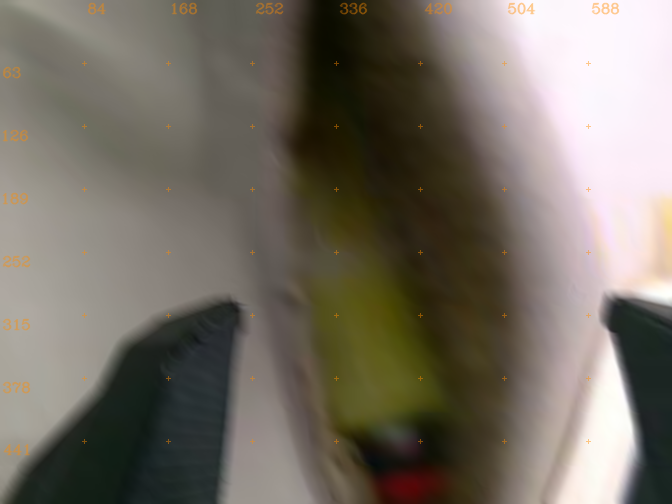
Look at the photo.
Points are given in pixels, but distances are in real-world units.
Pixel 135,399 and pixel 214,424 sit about 0.8 inches from each other.
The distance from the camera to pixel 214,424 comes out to 3.5 inches.
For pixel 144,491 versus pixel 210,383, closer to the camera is pixel 144,491.
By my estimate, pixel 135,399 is 2.7 inches from the camera.
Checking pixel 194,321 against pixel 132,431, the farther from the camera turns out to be pixel 194,321.
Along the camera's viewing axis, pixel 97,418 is 2.7 inches out.
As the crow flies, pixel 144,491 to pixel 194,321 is 1.2 inches.
